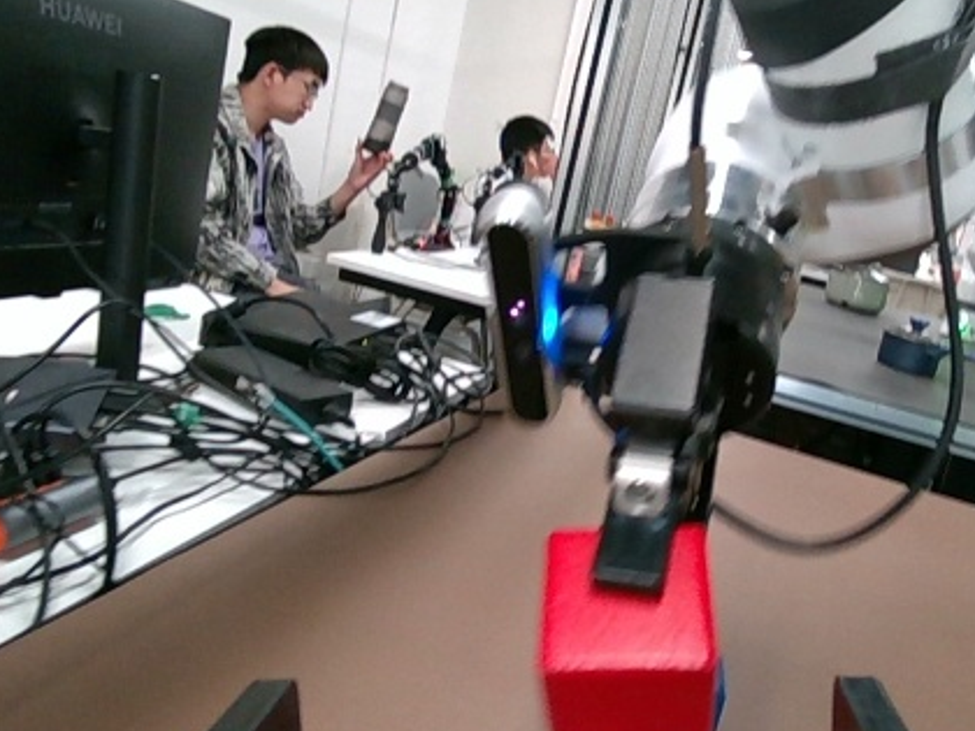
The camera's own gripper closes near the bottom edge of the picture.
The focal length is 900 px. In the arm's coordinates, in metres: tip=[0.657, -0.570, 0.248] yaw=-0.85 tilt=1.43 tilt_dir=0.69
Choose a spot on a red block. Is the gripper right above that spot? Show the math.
Red block: pixel (630, 637)
Where the gripper would land: below the image
Gap right in the image ≈ 0.026 m
Gap up in the image ≈ 0.130 m
Image right, in the arm's axes = (cos(yaw), sin(yaw)) = (cos(-0.85), sin(-0.85)) = (0.660, -0.751)
Image up, in the arm's axes = (-sin(yaw), cos(yaw)) = (0.751, 0.660)
Move = gap right * image right + gap up * image up = 0.026 * (0.660, -0.751) + 0.130 * (0.751, 0.660) = (0.115, 0.066) m
New position = tip + move = (0.657, -0.570) + (0.115, 0.066) = (0.772, -0.504) m
Distance to move = sqrt(0.115^2 + 0.066^2) = 0.133 m
Lined up (within 0.02 m)? 0.133 >= 0.02, so no
